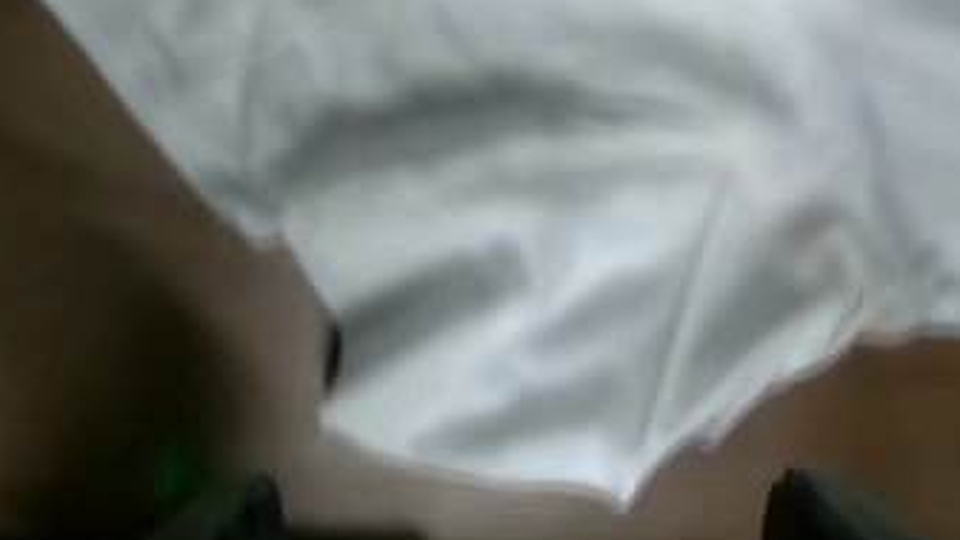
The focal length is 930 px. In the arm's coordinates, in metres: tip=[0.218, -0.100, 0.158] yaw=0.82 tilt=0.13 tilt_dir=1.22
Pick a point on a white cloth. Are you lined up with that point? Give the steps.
White cloth: at (644, 150)
Spot straight below the gripper: (448, 61)
Error right in the image ≈ 0.055 m
Error up in the image ≈ -0.027 m
Image right, in the arm's axes = (cos(yaw), sin(yaw)) = (cos(0.82), sin(0.82)) = (0.682, 0.731)
Image up, in the arm's axes = (-sin(yaw), cos(yaw)) = (-0.731, 0.682)
Move = error right × image right + error up × image up = 0.055 × (0.682, 0.731) + (-0.027) × (-0.731, 0.682) = (0.057, 0.022) m
New position = tip + move = (0.218, -0.100) + (0.057, 0.022) = (0.275, -0.078) m
Length of the move = √(0.057² + 0.022²) = 0.061 m
Lined up (within 0.02 m)? 0.061 ≥ 0.02, so no
